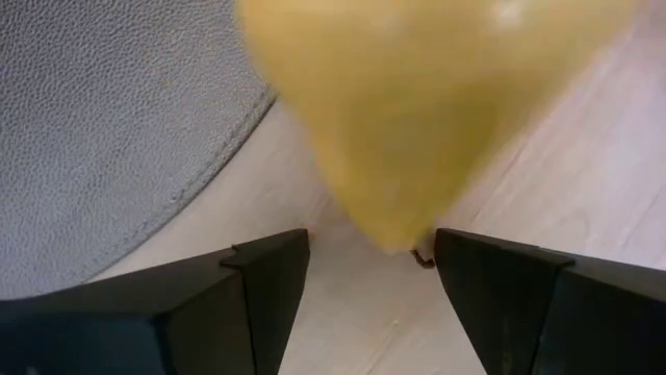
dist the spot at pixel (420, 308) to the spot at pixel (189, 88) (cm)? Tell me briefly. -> Somewhere around 11.1 centimetres.
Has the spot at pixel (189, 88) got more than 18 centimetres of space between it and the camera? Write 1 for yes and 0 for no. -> 0
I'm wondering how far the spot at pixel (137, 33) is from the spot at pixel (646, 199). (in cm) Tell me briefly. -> approx 19.2 centimetres
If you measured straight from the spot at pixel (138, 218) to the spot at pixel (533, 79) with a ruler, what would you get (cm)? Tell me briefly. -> About 14.7 centimetres, straight-line.
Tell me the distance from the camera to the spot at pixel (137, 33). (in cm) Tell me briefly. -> Roughly 11.4 centimetres from the viewpoint.
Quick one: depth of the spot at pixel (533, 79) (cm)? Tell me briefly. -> Approximately 12.1 centimetres.
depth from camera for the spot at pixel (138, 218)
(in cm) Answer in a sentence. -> The spot at pixel (138, 218) sits about 11.4 centimetres away.
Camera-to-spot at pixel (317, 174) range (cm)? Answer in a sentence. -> It's about 11.8 centimetres away.
